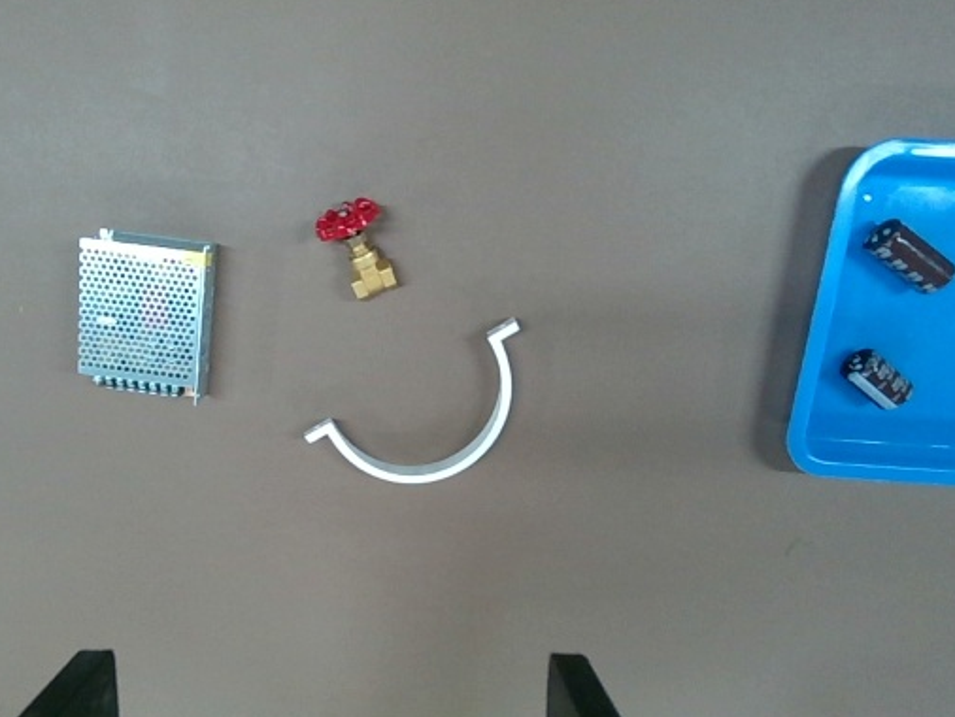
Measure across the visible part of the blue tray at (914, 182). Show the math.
Real size ≈ 26.6 cm
Edges: (881, 144), (881, 480)
Size in pixels = 480 - 144 = 336 px
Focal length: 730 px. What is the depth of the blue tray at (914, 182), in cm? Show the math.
Distance from the camera = focal length · real size / size in pixels = 730 · 26.6 / 336 = 57.8 cm
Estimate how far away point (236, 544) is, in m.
0.67
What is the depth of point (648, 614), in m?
0.68
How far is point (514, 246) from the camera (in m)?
0.59
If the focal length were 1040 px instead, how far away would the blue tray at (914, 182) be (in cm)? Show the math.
Distance from the camera = focal length · real size / size in pixels = 1040 · 26.6 / 336 = 82.3 cm
